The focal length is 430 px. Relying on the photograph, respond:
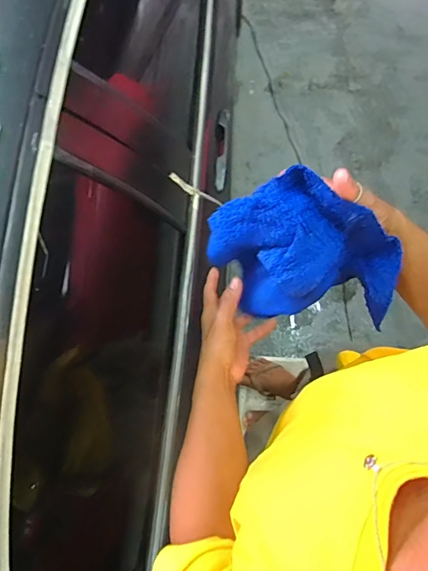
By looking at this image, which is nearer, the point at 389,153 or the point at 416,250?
the point at 416,250

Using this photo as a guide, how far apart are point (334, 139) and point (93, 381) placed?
1814 millimetres

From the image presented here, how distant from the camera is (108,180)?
0.682 m

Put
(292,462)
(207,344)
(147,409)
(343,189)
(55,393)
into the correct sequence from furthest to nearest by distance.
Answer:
1. (147,409)
2. (55,393)
3. (207,344)
4. (343,189)
5. (292,462)

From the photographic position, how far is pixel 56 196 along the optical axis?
940mm

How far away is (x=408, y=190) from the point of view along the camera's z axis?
2.144m

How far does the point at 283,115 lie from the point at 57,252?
1633mm

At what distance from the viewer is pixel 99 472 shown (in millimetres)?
838

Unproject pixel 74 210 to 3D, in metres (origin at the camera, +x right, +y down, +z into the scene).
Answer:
(-0.322, -0.172, 0.985)

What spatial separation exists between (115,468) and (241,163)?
1630mm

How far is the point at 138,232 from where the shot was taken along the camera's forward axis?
1179 millimetres

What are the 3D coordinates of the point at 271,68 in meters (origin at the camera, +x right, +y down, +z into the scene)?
(0.302, -1.132, 2.229)

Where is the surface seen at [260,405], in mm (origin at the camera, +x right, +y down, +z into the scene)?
(152, 391, 1397)

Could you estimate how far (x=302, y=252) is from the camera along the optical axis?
1.421ft

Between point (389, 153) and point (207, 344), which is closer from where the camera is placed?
point (207, 344)

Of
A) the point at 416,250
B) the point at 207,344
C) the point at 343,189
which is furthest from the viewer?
the point at 207,344

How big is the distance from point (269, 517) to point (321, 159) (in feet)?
6.912

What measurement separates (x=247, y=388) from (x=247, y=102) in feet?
4.876

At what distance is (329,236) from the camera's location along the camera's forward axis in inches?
17.17

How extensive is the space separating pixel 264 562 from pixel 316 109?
2.274 meters

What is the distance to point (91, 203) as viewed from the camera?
1.036 m

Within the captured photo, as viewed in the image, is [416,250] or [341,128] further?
[341,128]

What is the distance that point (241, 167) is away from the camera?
6.950ft
